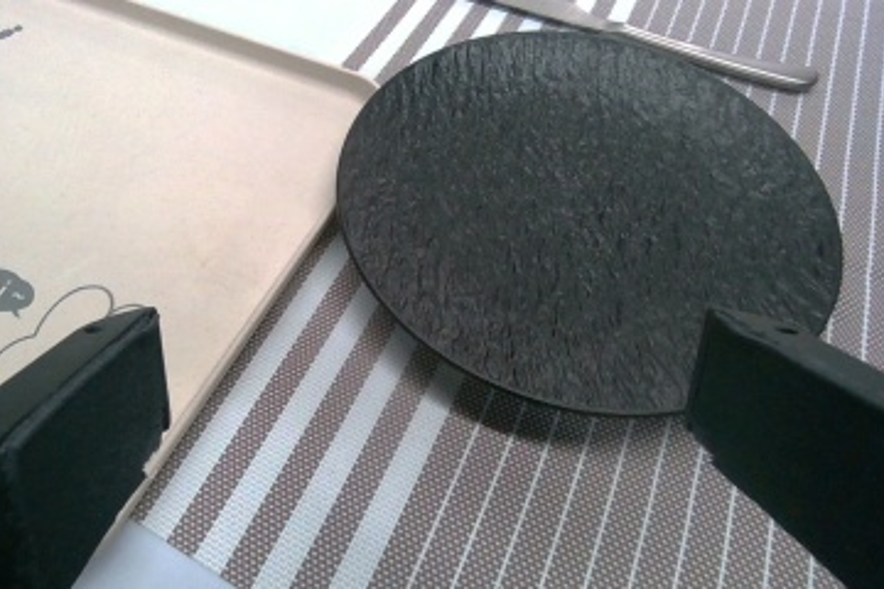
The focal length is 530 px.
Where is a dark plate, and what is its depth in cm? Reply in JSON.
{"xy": [580, 197], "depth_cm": 24.2}
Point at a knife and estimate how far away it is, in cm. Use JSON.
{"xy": [794, 79], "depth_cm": 28.9}
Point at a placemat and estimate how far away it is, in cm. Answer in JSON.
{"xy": [362, 472], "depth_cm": 19.2}
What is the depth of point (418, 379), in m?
0.209
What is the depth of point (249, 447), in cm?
19.7
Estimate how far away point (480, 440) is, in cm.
19.6
